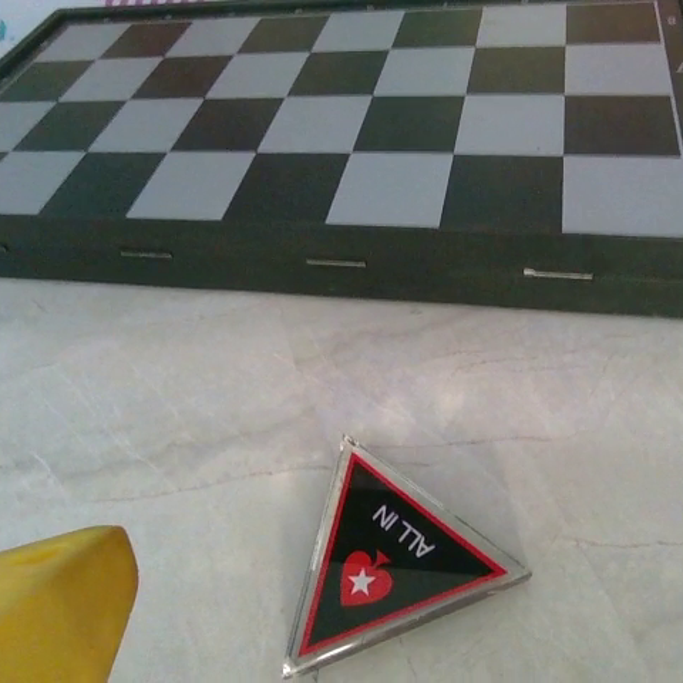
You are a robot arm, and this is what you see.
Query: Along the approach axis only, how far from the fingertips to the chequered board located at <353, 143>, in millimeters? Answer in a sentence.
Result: The forward offset of the chequered board located at <353, 143> from the gripper's fingertips along the gripper's axis is 165 millimeters.
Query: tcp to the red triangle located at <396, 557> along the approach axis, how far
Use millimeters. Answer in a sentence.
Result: The forward distance from the fingertips along the gripper's axis to the red triangle located at <396, 557> is 46 millimeters.
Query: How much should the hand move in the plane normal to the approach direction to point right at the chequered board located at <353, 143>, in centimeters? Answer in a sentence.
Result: The gripper should go 2.1 centimeters to the left and 4.6 centimeters up.
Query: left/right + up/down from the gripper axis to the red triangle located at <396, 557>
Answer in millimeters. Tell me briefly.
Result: Shift 3 millimeters to the left and 50 millimeters down.
